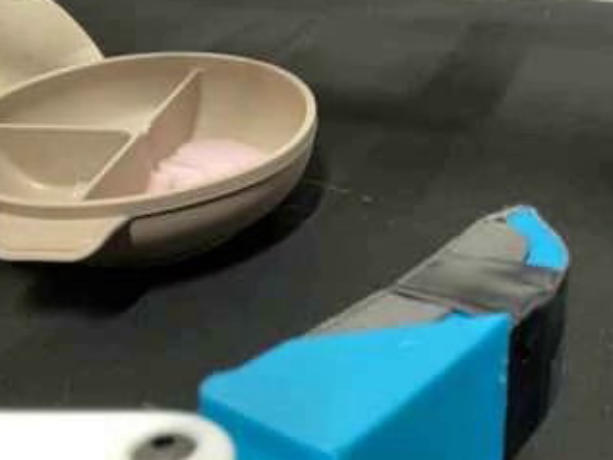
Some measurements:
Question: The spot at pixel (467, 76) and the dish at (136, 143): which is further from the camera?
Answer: spot at pixel (467, 76)

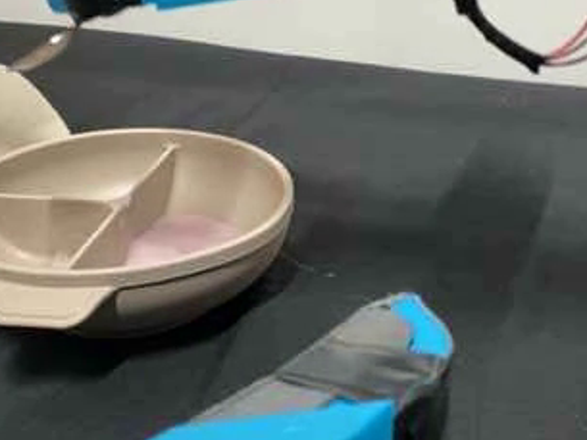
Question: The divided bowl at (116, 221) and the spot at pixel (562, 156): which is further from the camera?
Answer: spot at pixel (562, 156)

